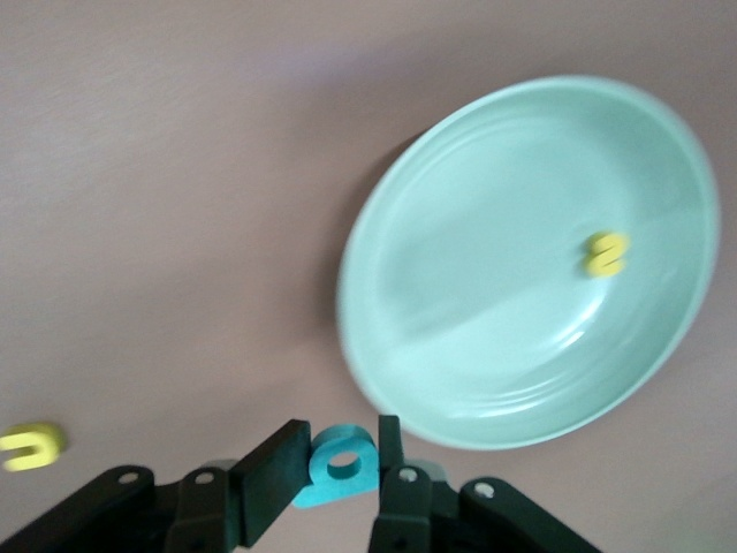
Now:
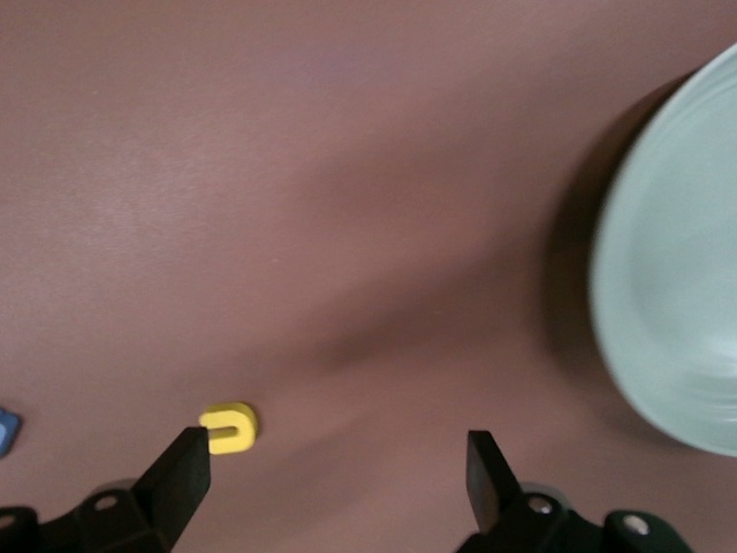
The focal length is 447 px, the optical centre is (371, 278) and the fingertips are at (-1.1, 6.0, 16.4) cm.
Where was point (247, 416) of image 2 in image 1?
[49, 435]
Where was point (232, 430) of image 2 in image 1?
[34, 448]
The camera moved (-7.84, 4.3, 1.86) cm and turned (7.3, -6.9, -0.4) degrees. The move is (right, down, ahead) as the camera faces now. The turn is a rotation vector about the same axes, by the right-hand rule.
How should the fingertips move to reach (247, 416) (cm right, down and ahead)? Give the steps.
In image 1: (49, 435)
Lens distortion: small
Corrected for the turn = (49, 435) rotated by (-7.3, 6.9, 0.4) degrees = (109, 485)
Parallax in x = 109 - 247 = -138 px
Pixels from centre = 109 - 371 = -262 px
Depth = (focal length * move right - pixels from centre * move ahead) / parallax = (447 * (-7.84) - (-262) * 1.86) / (-138) = (-3504.48 - (-487.32)) / (-138) = -3017.16 / (-138) = 21.9 cm
Right of the camera = (x - centre x) * depth / focal length = (247 - 371) * 21.9 / 447 = -6.1 cm
Down from the camera = (y - centre y) * depth / focal length = (416 - 278) * 21.9 / 447 = 6.8 cm
From the fingertips = (right, down, depth) - fingertips = (-6.1, 6.8, 21.9) - (-1.1, 6.0, 16.4) = (-5.0, 0.8, 5.5) cm
Would closing now pinch that exact spot? no
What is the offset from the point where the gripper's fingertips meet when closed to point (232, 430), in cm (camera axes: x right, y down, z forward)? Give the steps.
In image 1: (34, 448)
Lens distortion: small
Corrected for the turn = (34, 448) rotated by (-7.3, 6.9, 0.4) degrees = (95, 498)
Parallax in x = 95 - 232 = -137 px
Pixels from centre = 95 - 371 = -276 px
Depth = (focal length * move right - pixels from centre * move ahead) / parallax = (447 * (-7.84) - (-276) * 1.86) / (-137) = (-3504.48 - (-513.36)) / (-137) = -2991.12 / (-137) = 21.8 cm
Right of the camera = (x - centre x) * depth / focal length = (232 - 371) * 21.8 / 447 = -6.8 cm
Down from the camera = (y - centre y) * depth / focal length = (430 - 278) * 21.8 / 447 = 7.4 cm
From the fingertips = (right, down, depth) - fingertips = (-6.8, 7.4, 21.8) - (-1.1, 6.0, 16.4) = (-5.7, 1.4, 5.4) cm
Would closing now pinch that exact spot? no
